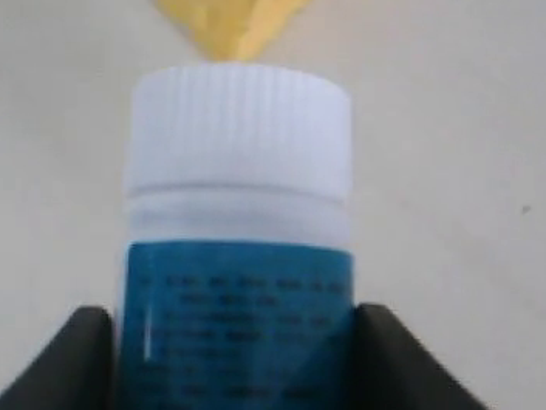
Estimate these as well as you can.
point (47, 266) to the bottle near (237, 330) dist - 128 mm.
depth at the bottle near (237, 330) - 94 mm.
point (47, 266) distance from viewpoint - 208 mm.
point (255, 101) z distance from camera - 101 mm.
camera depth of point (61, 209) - 210 mm.
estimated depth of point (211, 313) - 94 mm.
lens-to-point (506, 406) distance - 165 mm.
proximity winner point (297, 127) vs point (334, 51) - Point (297, 127).
